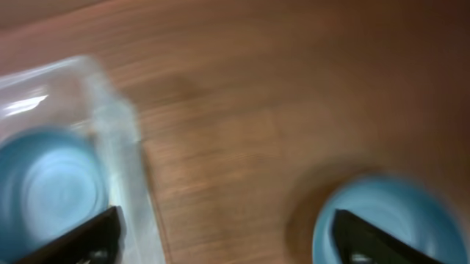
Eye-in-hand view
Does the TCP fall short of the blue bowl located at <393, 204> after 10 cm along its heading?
Yep.
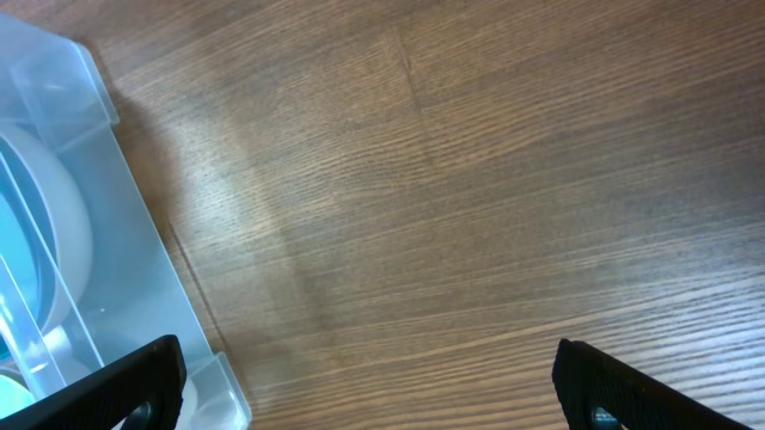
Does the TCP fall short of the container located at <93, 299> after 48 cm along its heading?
Nope.
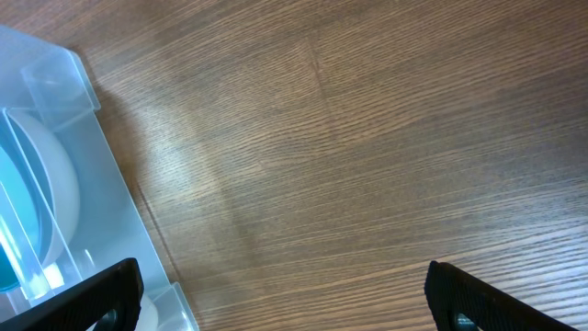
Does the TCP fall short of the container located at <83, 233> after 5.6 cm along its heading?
Yep.
